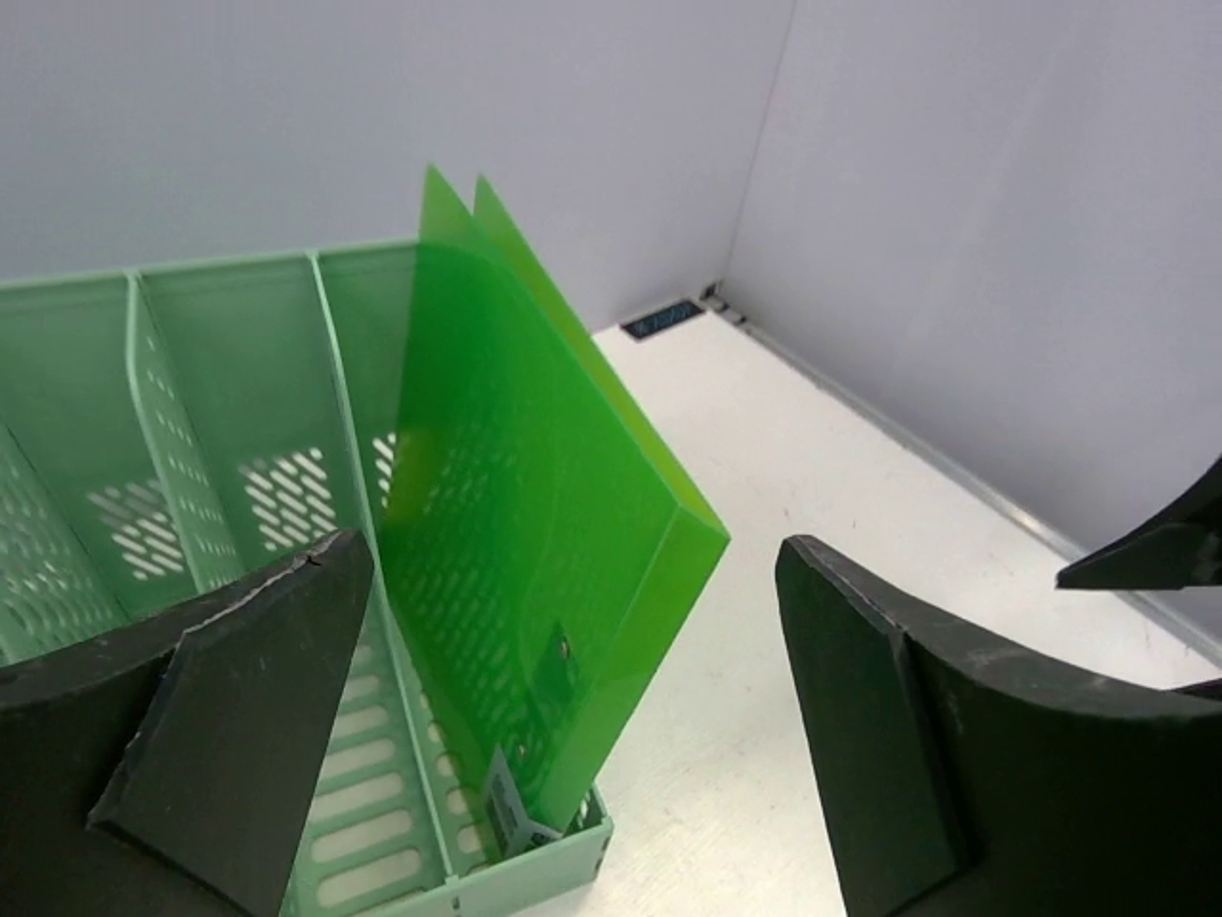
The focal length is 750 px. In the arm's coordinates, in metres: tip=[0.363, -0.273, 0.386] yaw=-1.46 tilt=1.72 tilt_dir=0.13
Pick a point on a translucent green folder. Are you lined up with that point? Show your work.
Translucent green folder: pixel (554, 545)
Where the gripper would land if lowered vertically: below the image
Offset right in the image ≈ -0.001 m
Offset up in the image ≈ 0.101 m
Image right, in the arm's axes = (cos(yaw), sin(yaw)) = (cos(-1.46), sin(-1.46)) = (0.111, -0.994)
Image up, in the arm's axes = (-sin(yaw), cos(yaw)) = (0.994, 0.111)
Move = offset right * image right + offset up * image up = -0.001 * (0.111, -0.994) + 0.101 * (0.994, 0.111) = (0.100, 0.012) m
Target = tip + move = (0.363, -0.273) + (0.100, 0.012) = (0.463, -0.261) m
Length of the move = sqrt(0.100^2 + 0.012^2) = 0.101 m
Lined up (within 0.02 m)? 0.101 >= 0.02, so no
